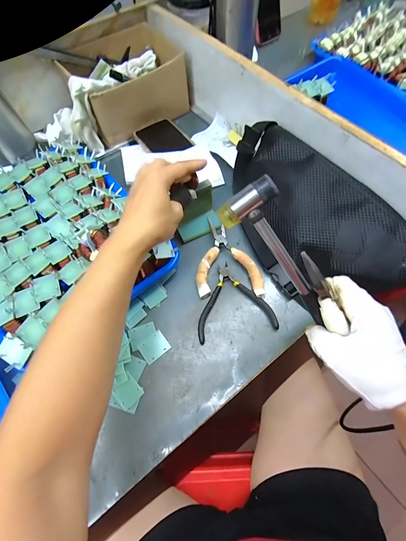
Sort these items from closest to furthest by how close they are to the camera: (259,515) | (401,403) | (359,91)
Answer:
(401,403) < (259,515) < (359,91)

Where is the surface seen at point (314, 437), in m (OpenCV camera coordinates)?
(0.193, 0.290, 0.456)

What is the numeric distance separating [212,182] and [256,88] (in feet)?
0.495

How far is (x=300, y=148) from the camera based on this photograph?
0.370 metres

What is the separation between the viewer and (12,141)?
468 millimetres

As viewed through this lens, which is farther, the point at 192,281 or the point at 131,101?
the point at 131,101

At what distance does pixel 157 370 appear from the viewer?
12.87 inches

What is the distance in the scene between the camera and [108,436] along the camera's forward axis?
0.300 meters

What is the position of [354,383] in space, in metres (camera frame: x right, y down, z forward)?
(0.135, 0.100, 0.233)

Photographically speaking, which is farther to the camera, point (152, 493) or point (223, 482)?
point (152, 493)

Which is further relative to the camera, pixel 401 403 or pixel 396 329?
pixel 396 329

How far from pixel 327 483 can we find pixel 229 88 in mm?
682

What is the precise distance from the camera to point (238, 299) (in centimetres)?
36.1

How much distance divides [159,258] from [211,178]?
190 mm

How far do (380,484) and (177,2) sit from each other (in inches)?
35.28

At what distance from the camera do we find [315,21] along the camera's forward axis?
735mm

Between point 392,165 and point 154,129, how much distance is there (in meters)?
0.418

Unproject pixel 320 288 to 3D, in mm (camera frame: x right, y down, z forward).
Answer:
(112, 17, 250)

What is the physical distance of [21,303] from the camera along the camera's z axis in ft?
1.065

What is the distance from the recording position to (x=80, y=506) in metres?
0.177

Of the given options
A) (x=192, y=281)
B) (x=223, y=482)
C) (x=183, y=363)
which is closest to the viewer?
(x=183, y=363)

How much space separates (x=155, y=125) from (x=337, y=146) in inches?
13.78

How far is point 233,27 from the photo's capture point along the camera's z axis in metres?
0.456
